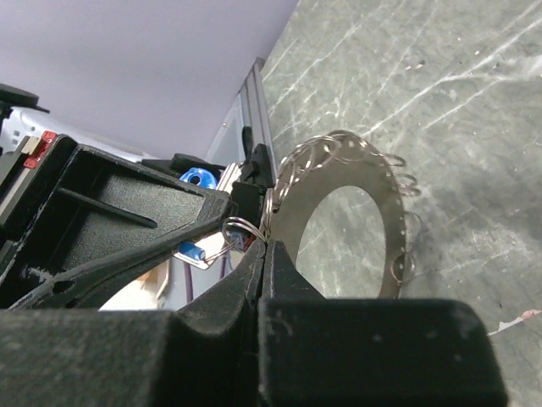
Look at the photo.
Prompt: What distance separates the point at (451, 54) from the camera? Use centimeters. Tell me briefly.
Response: Approximately 25.6 cm.

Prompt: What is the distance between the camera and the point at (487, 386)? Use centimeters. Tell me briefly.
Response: About 2.9 cm.

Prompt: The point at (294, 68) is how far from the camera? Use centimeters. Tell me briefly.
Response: It's about 49.3 cm away.

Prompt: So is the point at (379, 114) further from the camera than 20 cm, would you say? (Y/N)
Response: Y.

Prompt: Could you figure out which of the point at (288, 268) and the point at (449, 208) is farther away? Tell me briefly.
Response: My answer is the point at (449, 208).

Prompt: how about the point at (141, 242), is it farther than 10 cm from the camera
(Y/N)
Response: Y.

